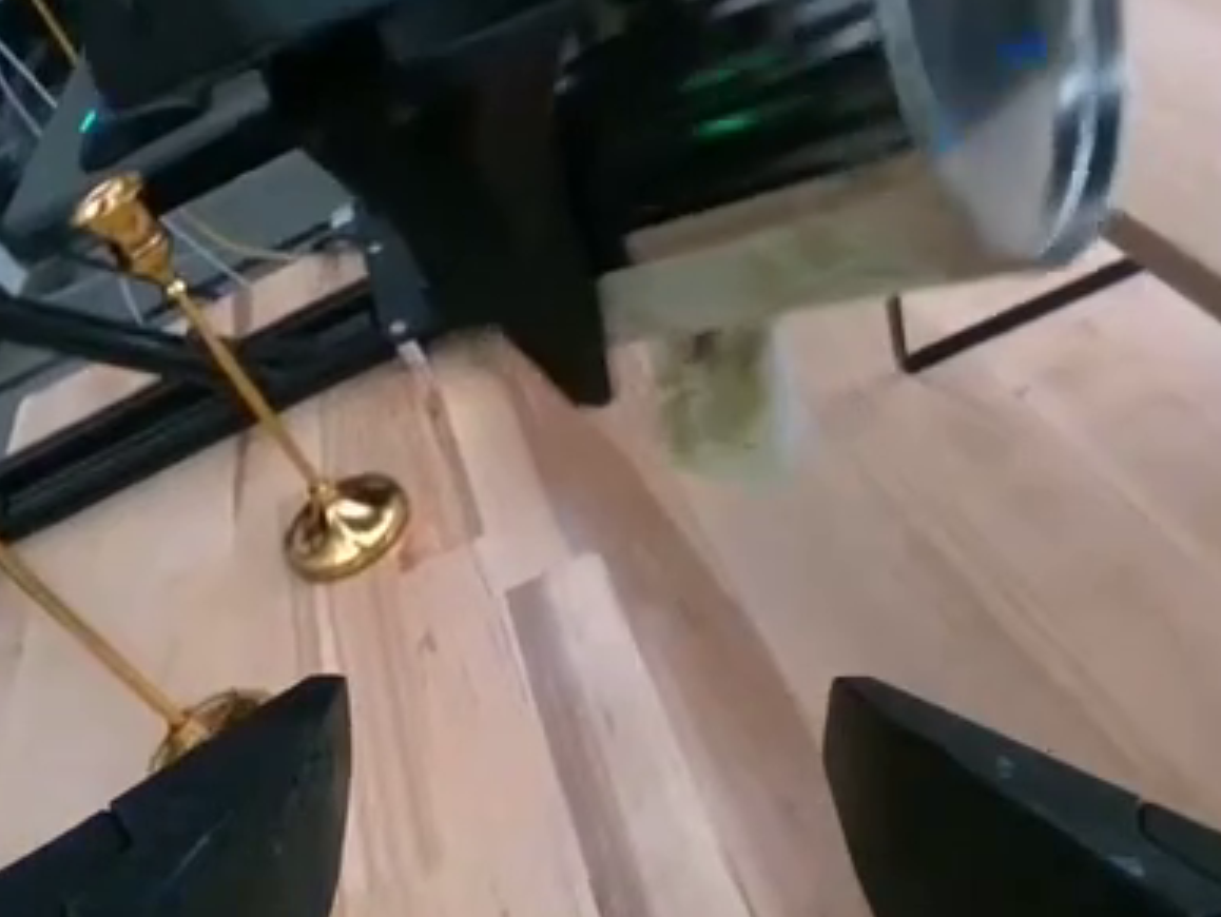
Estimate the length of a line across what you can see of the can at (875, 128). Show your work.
Physical size ≈ 8.3 cm
Edge pixels: (576, 178), (1125, 87)
Size in the image = √((1125 - 576)² + (178 - 87)²) = 556 px
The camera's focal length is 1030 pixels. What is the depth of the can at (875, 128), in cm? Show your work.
Depth = focal length · physical size / size in the image = 1030 · 8.3 / 556 = 15.4 cm
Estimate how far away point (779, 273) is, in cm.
16.6
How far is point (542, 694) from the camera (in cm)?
39.7
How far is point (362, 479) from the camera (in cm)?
52.6
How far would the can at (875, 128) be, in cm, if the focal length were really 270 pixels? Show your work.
Depth = focal length · physical size / size in the image = 270 · 8.3 / 556 = 4.0 cm
